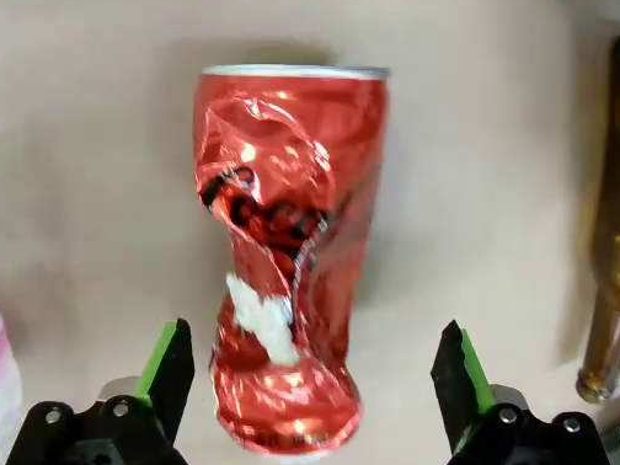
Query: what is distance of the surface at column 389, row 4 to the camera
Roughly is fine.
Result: 14cm
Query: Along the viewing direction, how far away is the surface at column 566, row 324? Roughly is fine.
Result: 22cm
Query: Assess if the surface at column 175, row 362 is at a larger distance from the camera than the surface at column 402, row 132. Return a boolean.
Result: false
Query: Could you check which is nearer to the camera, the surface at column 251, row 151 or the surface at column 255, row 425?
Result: the surface at column 251, row 151
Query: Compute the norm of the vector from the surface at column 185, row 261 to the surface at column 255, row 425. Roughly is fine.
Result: 6cm
